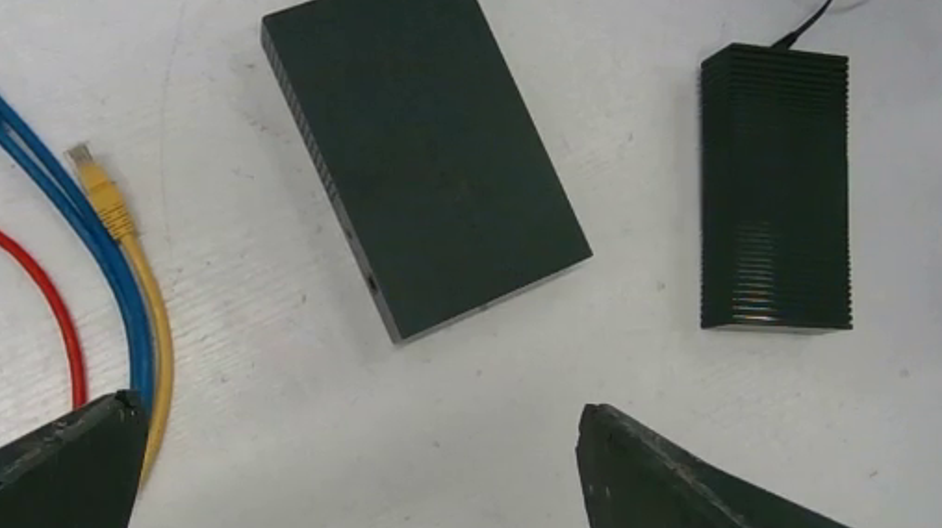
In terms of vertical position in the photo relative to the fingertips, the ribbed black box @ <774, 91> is further up.
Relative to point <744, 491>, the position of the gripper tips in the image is higher.
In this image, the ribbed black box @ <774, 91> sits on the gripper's right.
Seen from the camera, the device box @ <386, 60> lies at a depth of 0.37 meters.
